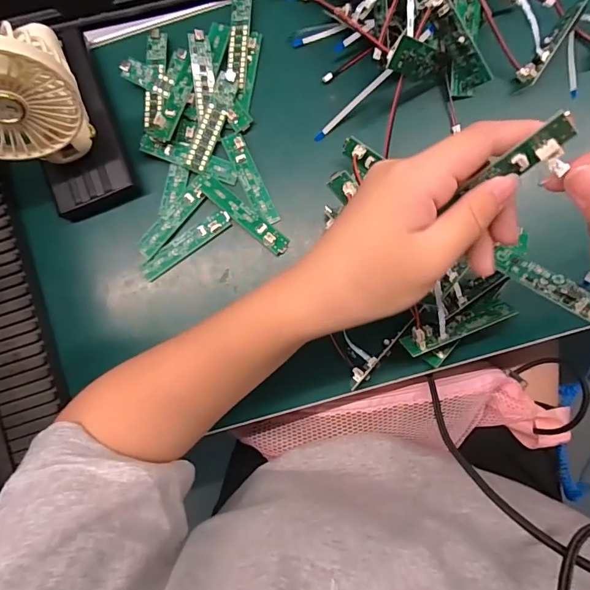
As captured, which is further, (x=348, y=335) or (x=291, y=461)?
(x=291, y=461)

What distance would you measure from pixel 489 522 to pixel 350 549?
0.110 metres

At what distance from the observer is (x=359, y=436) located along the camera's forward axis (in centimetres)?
38.0

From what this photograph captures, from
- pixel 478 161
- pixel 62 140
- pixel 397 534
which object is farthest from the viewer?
pixel 62 140

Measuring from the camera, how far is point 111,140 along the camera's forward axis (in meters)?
0.348

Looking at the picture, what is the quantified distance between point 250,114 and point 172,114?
6.3 cm

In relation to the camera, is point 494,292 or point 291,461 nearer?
point 494,292

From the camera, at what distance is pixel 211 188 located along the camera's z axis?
1.139 feet

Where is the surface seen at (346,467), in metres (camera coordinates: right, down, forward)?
(0.044, 0.145, 0.359)

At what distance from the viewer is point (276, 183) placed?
0.356 m

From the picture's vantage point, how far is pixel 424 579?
226 millimetres

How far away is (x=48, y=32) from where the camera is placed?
0.333 m

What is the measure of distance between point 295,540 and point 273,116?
312mm

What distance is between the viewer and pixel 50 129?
29.7 cm

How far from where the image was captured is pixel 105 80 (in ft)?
1.214

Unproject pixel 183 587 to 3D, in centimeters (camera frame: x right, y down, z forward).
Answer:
(-5.3, 14.0, 20.4)

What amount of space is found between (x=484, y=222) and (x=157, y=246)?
0.842 feet

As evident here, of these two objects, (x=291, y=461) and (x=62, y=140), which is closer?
(x=62, y=140)

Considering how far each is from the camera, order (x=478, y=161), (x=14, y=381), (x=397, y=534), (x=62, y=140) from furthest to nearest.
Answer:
(x=14, y=381)
(x=62, y=140)
(x=397, y=534)
(x=478, y=161)

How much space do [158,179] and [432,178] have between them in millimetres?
271

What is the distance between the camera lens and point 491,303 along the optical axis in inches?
12.49

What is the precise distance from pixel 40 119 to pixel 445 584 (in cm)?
37.4

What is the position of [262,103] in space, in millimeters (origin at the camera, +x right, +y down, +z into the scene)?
(-27, -161, 360)
